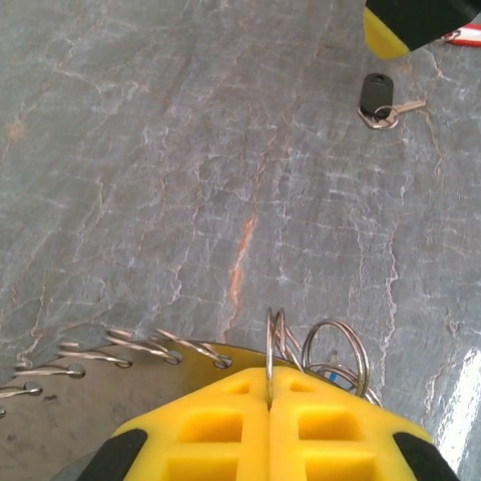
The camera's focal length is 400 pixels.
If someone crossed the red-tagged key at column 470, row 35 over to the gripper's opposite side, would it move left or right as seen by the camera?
left

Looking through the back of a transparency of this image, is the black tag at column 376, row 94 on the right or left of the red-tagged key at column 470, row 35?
right

